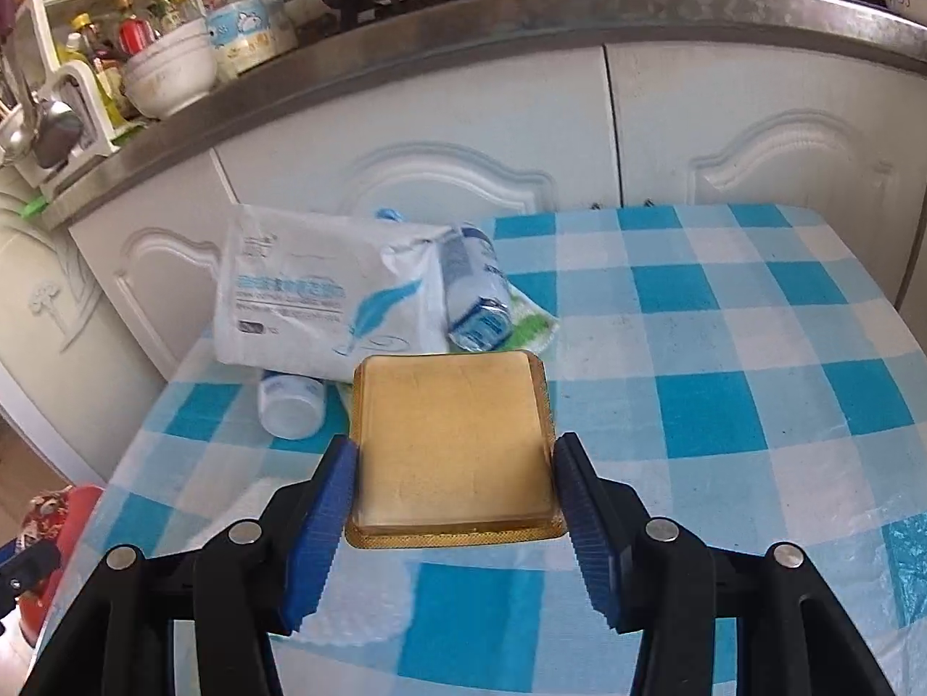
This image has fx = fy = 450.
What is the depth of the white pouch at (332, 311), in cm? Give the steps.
Physical span ≈ 8.8 cm
Edges: (325, 378), (343, 216)
Apparent span = √((343 - 325)² + (378 - 216)²) = 163 px
Depth = focal length × physical span / apparent span = 450 × 8.8 / 163 = 24.3 cm
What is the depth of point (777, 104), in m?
0.29
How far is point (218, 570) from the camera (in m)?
0.06
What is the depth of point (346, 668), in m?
0.15
